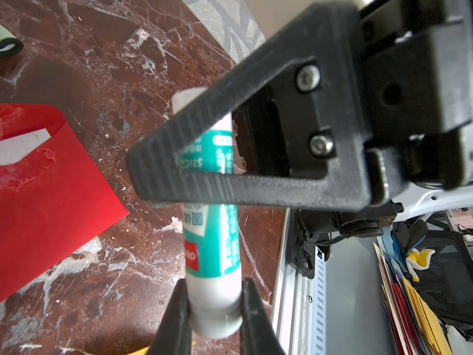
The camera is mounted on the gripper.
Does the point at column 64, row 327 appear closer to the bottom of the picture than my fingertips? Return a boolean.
true
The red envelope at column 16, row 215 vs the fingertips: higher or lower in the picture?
higher
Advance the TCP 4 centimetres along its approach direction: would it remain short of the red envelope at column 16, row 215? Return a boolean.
true
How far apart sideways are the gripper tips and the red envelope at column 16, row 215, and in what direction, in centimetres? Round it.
left 16 centimetres
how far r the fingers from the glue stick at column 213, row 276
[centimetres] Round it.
about 3 centimetres
